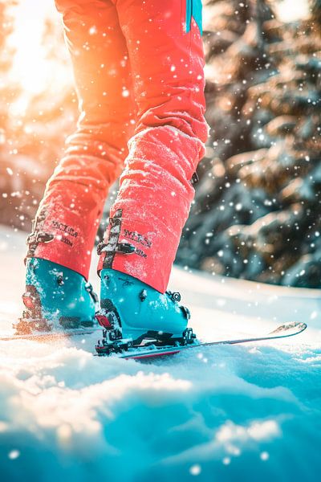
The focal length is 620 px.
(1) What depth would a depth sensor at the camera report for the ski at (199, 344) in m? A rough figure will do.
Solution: 2.1 m.
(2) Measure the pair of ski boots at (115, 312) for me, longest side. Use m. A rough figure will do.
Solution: 0.6 m.
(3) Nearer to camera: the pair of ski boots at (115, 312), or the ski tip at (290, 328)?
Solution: The pair of ski boots.
